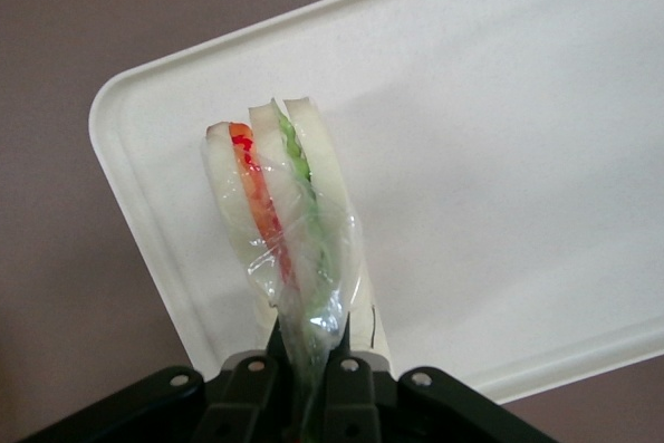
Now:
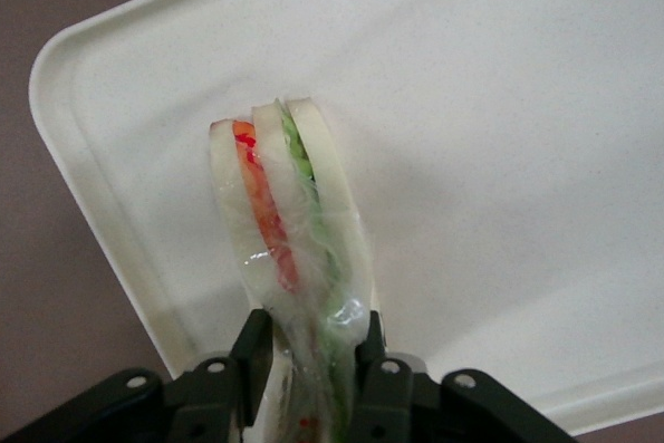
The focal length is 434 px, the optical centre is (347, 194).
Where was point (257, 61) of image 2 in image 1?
[265, 100]
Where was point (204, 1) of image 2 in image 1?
[227, 54]
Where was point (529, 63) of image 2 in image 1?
[470, 107]
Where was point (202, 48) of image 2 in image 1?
[224, 89]
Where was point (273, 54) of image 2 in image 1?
[278, 95]
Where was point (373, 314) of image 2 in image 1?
on the gripper
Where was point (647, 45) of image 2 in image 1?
[556, 97]
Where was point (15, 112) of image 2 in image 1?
[71, 133]
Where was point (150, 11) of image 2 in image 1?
[185, 60]
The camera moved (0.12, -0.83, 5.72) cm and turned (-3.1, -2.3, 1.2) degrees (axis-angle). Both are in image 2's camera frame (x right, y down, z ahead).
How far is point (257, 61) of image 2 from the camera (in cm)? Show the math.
Match in image 1: (265, 100)
Lens distortion: small
With the camera's turn undone = (265, 100) rotated by (3.1, 2.3, -1.2) degrees = (280, 77)
Disparity in x = 280 - 257 = 23 px
Pixels from centre = 280 - 347 = -67 px
Depth = (focal length × move right - pixels from centre × move ahead) / disparity = (434 × 0.12 - (-67) × 5.72) / 23 = (52.08 - (-383.24)) / 23 = 435.32 / 23 = 18.9 cm
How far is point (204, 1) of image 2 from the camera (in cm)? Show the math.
Match in image 1: (227, 54)
Lens distortion: small
With the camera's turn undone = (227, 54) rotated by (3.1, 2.3, -1.2) degrees = (240, 32)
Disparity in x = 240 - 204 = 36 px
Pixels from centre = 240 - 347 = -107 px
Depth = (focal length × move right - pixels from centre × move ahead) / disparity = (434 × 0.12 - (-107) × 5.72) / 36 = (52.08 - (-612.04)) / 36 = 664.12 / 36 = 18.4 cm
